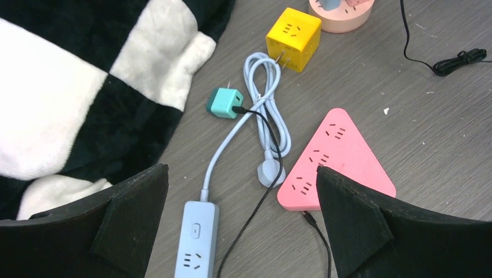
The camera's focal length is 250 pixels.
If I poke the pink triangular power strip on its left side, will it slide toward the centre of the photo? no
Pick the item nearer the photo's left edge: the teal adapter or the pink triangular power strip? the teal adapter
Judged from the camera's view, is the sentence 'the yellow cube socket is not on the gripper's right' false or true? false
